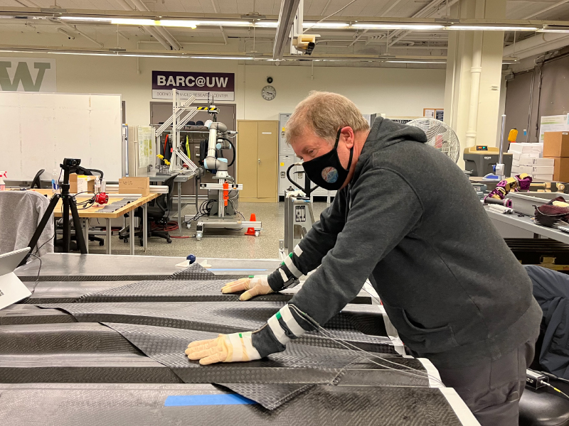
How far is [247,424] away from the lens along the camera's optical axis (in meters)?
0.90

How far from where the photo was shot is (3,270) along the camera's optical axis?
60.3 inches

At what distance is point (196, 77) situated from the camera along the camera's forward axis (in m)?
10.4

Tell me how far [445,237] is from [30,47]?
29.1ft

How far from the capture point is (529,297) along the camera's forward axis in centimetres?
120

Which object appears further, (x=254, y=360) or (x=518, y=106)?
(x=518, y=106)

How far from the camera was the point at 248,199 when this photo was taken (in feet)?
35.0

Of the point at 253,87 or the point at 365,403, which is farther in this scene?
the point at 253,87

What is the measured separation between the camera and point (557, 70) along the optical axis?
29.7ft

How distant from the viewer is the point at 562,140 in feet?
15.4

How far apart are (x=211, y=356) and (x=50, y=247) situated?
2.31 meters

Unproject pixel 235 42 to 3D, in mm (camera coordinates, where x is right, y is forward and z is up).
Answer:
(-1138, 10647, 3987)

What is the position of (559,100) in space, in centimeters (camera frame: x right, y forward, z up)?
(529, 896, 217)

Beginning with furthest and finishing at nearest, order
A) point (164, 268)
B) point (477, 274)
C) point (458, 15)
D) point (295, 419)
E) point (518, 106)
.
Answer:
point (518, 106)
point (458, 15)
point (164, 268)
point (477, 274)
point (295, 419)

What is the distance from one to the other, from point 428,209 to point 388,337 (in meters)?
0.44

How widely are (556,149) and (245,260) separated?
4091 millimetres

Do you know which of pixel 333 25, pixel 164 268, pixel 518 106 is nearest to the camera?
pixel 164 268

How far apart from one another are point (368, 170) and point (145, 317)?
0.78m

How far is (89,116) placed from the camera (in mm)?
5942

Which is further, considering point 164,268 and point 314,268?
point 164,268

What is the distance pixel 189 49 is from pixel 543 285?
10.3 m

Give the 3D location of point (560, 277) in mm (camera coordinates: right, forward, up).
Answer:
(1004, 1695, -235)

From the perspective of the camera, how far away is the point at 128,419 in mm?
893
